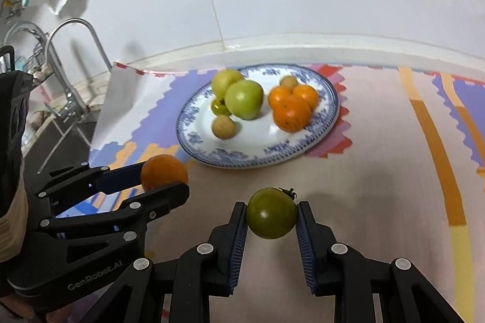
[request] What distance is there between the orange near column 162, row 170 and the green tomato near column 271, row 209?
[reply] 0.086 m
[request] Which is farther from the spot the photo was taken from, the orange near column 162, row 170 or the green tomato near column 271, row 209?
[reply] the orange
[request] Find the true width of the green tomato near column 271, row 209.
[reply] 0.026 m
